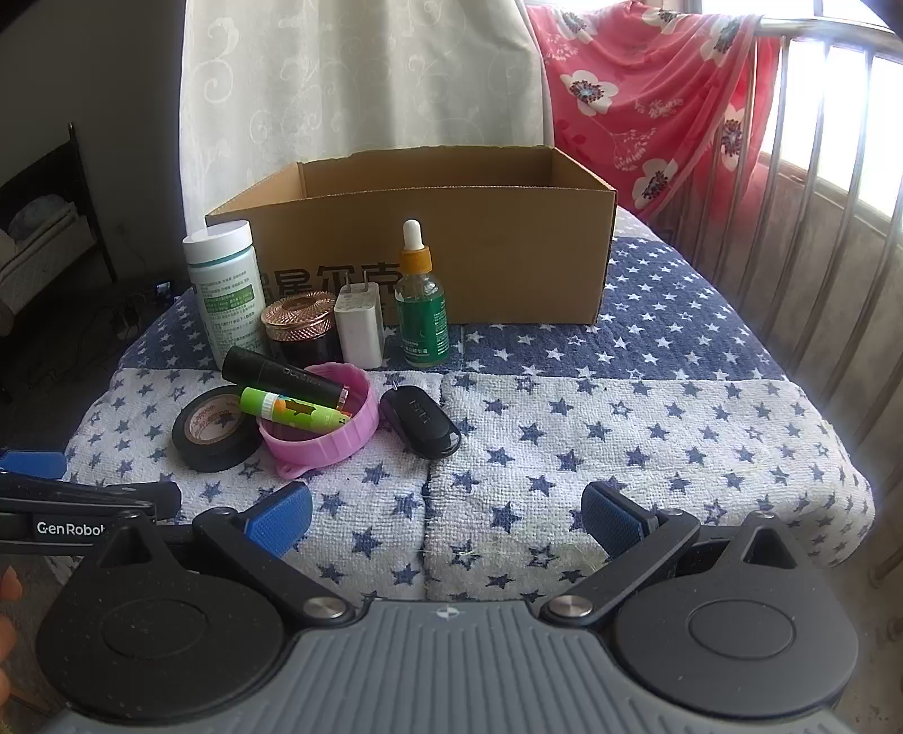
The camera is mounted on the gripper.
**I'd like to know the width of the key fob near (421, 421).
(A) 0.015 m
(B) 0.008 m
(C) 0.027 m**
C

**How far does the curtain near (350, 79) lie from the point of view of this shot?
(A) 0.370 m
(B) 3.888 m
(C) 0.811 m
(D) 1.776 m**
C

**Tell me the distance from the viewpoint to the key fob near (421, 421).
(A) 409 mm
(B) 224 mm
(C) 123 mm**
B

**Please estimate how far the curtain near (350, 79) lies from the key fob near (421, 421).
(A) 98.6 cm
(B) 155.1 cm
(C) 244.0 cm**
A

